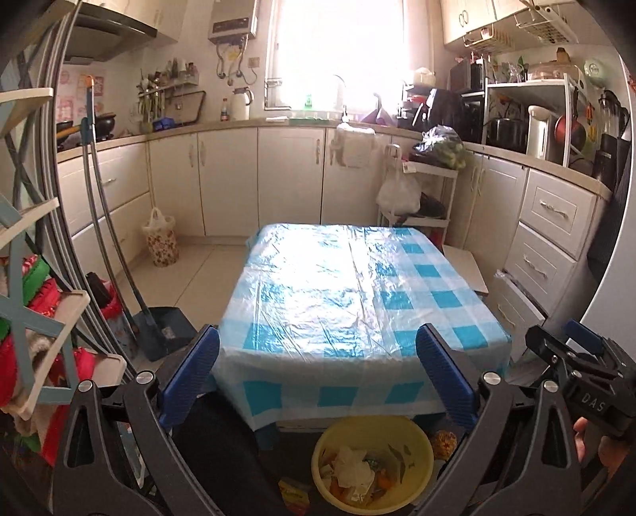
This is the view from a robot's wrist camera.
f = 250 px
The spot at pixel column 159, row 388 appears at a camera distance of 2.4 in.
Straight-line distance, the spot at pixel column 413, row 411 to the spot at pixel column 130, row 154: 65.8 in.
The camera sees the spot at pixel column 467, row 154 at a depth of 40.8 in.
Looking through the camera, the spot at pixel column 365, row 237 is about 27.1 in away.
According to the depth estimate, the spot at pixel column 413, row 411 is 13.6 in from the camera.
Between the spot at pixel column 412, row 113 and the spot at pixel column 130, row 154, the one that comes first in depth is the spot at pixel column 130, row 154.
